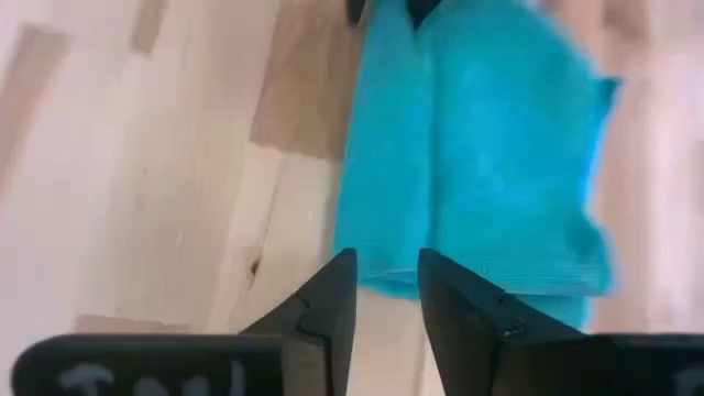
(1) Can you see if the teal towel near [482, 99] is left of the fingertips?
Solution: no
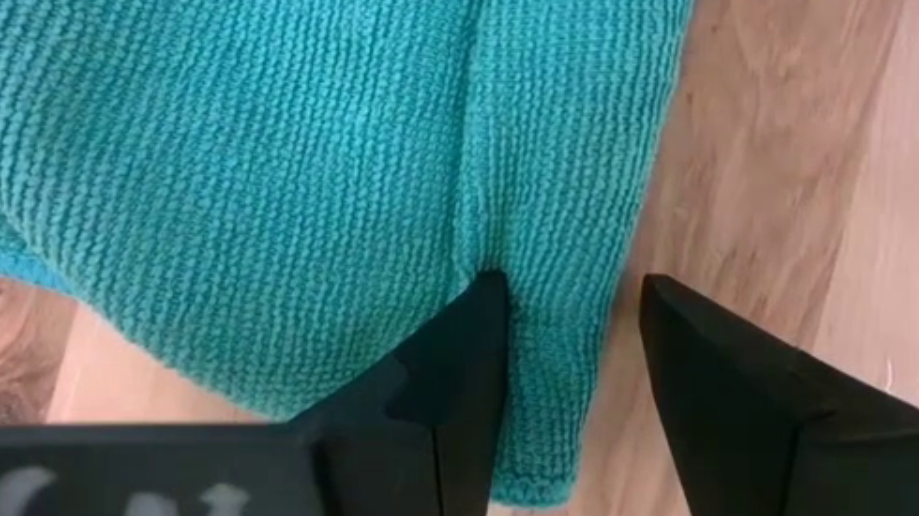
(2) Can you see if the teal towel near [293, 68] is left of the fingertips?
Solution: yes
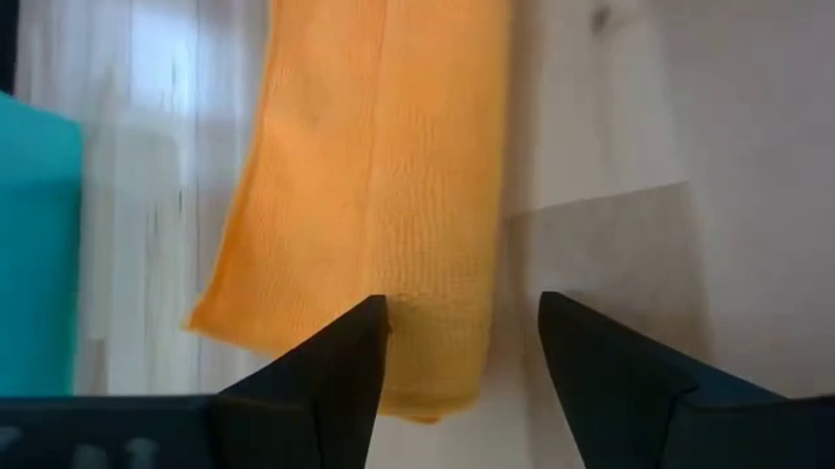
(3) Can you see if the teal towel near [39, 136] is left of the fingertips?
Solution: yes
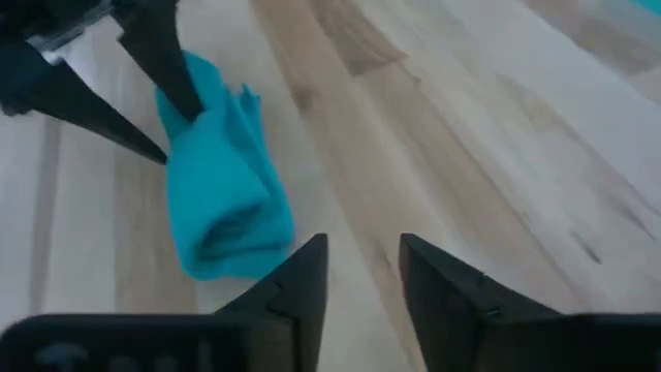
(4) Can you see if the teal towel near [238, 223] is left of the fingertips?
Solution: yes
